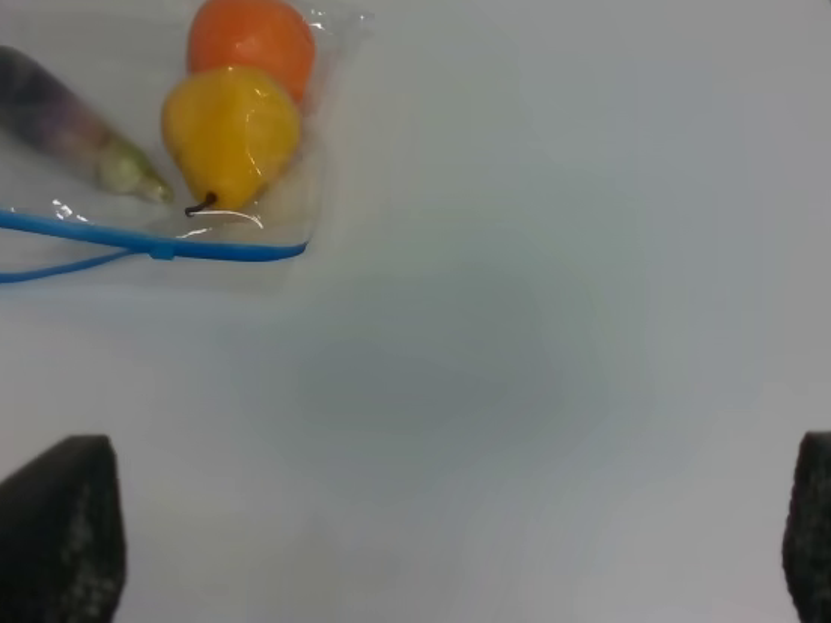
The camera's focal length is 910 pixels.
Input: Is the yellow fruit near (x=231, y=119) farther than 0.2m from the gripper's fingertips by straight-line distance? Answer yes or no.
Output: Yes.
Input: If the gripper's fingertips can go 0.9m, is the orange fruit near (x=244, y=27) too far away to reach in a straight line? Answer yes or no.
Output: No.
